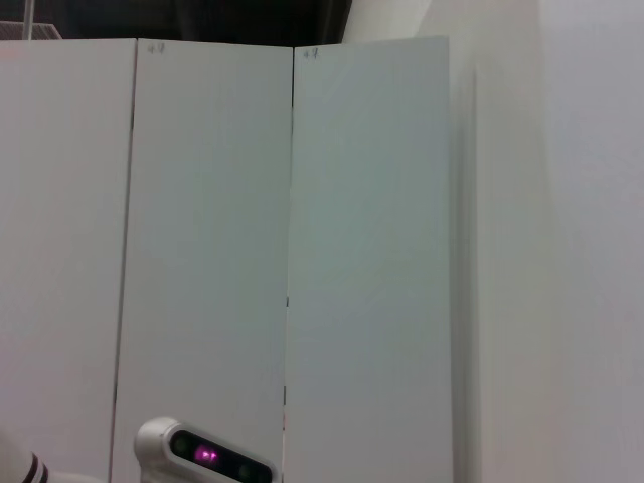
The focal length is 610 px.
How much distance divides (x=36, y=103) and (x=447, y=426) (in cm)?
117.6

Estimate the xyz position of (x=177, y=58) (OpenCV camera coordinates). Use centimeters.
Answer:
(-36.0, -44.3, 146.5)

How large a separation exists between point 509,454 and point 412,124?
2.331 ft

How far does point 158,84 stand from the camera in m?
1.456

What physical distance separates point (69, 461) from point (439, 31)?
1320mm

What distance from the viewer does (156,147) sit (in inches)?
56.46

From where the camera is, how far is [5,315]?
138.0cm

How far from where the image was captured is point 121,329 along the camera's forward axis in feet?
4.540

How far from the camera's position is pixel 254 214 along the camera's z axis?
139.6cm

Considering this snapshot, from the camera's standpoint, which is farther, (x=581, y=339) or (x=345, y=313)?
(x=345, y=313)

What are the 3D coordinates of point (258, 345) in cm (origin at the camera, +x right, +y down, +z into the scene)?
(-15.7, 22.6, 135.6)

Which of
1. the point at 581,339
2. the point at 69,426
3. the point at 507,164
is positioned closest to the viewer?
the point at 581,339

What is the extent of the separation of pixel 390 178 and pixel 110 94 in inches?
27.34

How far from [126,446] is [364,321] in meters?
0.590

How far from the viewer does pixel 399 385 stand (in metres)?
1.273

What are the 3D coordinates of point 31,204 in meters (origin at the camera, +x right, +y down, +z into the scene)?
(-0.681, -0.091, 1.412)

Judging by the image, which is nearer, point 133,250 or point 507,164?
point 507,164

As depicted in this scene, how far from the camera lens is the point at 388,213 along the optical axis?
1331 mm

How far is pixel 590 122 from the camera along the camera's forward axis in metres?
0.790

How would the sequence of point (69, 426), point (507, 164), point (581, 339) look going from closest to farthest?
point (581, 339) < point (507, 164) < point (69, 426)

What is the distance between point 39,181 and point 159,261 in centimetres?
33.4

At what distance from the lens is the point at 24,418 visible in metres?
1.348

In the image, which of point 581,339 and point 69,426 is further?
point 69,426
